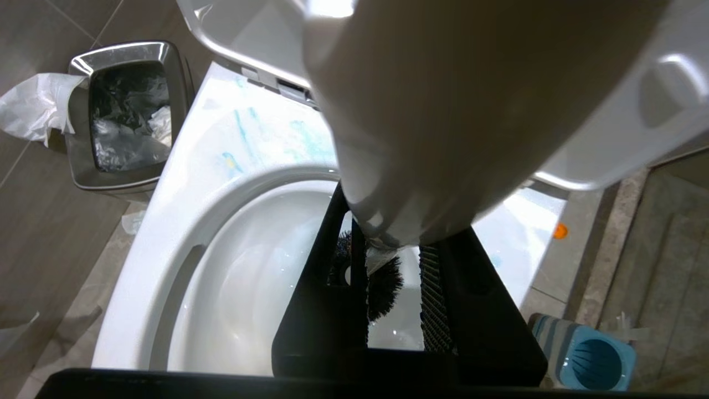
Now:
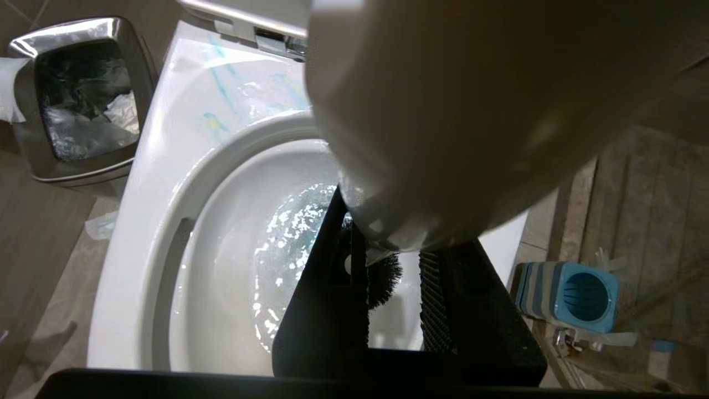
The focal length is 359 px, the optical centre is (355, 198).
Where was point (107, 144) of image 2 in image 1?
[143, 156]
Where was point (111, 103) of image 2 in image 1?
[155, 113]
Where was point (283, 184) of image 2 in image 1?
[295, 217]
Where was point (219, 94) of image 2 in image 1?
[238, 135]
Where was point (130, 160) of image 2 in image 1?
[157, 181]
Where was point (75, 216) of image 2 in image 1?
[113, 211]
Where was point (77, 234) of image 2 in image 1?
[114, 226]
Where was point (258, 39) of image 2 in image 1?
[281, 87]
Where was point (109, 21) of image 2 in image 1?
[158, 45]
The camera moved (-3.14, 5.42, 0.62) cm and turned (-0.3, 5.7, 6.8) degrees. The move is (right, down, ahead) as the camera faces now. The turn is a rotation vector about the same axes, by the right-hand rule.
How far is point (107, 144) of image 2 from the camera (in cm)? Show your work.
In image 1: (143, 156)
Lens distortion: small
Corrected for the turn = (143, 156) rotated by (0.3, -5.7, -6.8) degrees = (88, 181)
Disparity in y = 181 - 144 = 37 px
Pixels from centre = 181 - 198 = -17 px
Depth = (focal length * move down - pixels from centre * move ahead) / disparity = (359 * 5.42 - (-17) * 0.62) / 37 = (1945.78 - (-10.54)) / 37 = 1956.32 / 37 = 52.9 cm
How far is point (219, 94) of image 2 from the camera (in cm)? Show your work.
In image 1: (238, 135)
Lens distortion: small
Corrected for the turn = (238, 135) rotated by (0.3, -5.7, -6.8) degrees = (190, 148)
Disparity in y = 148 - 94 = 54 px
Pixels from centre = 148 - 198 = -50 px
Depth = (focal length * move down - pixels from centre * move ahead) / disparity = (359 * 5.42 - (-50) * 0.62) / 54 = (1945.78 - (-31)) / 54 = 1976.78 / 54 = 36.6 cm
